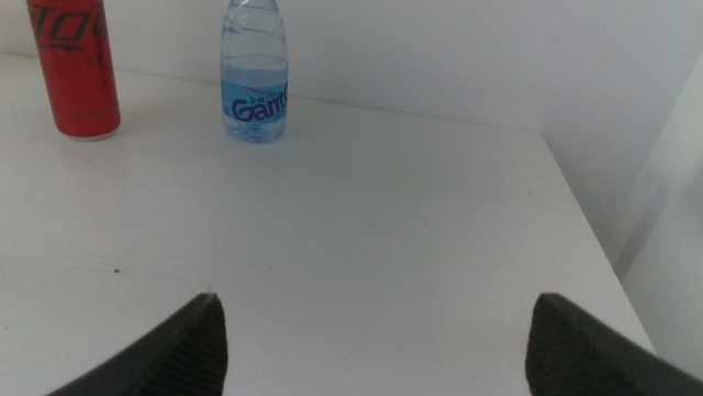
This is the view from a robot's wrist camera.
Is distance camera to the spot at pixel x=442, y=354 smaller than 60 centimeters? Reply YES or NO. YES
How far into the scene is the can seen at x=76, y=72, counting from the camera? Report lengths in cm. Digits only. 43.2
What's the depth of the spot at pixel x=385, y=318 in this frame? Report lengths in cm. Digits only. 33.4
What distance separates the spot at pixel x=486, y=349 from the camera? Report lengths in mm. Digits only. 321
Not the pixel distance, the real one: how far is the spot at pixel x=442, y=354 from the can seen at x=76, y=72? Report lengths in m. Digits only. 0.379
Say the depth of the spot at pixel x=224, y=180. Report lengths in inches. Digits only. 17.8
